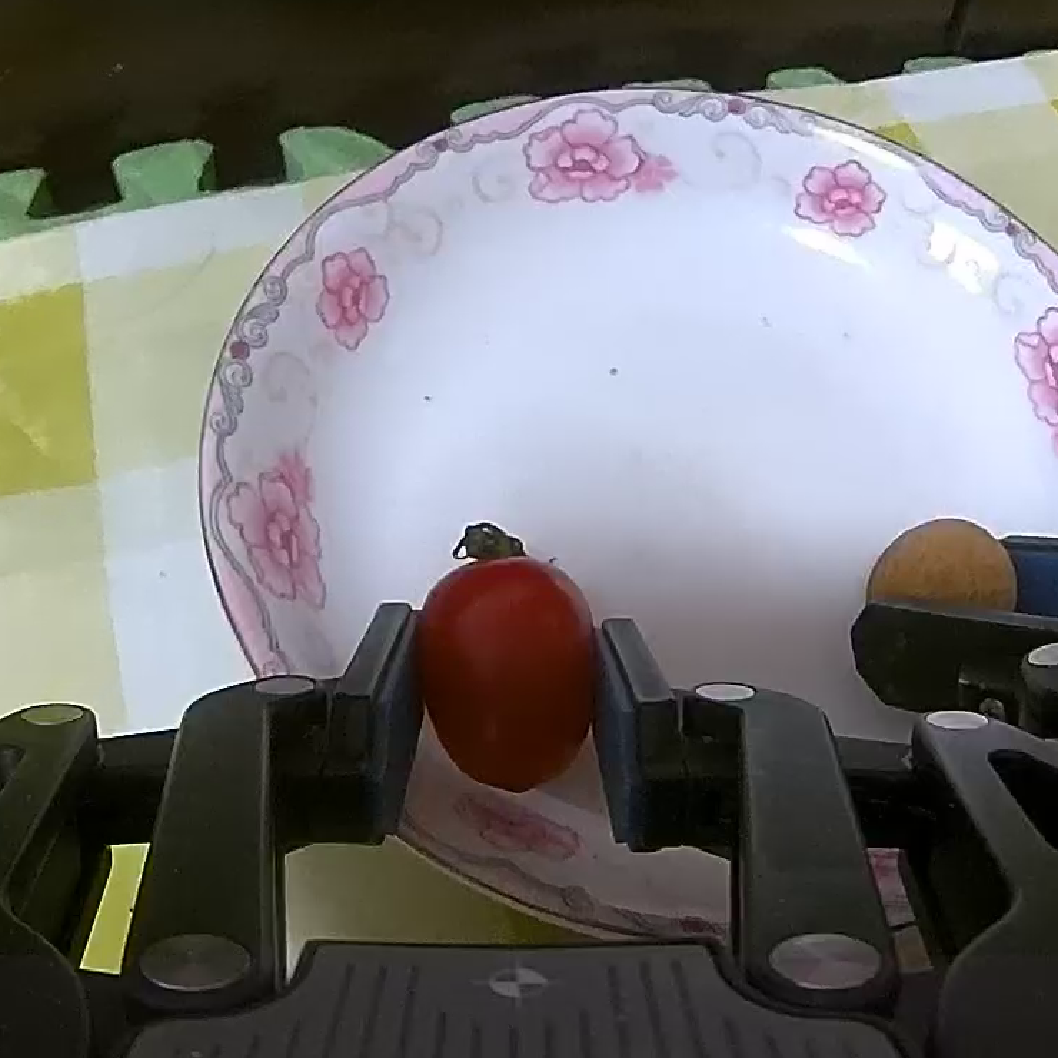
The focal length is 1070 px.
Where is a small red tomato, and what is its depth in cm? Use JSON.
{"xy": [502, 672], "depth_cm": 14.2}
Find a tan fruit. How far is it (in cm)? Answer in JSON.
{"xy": [938, 568], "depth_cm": 17.2}
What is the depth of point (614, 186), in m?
0.238
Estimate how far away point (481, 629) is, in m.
0.144
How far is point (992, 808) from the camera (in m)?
0.076
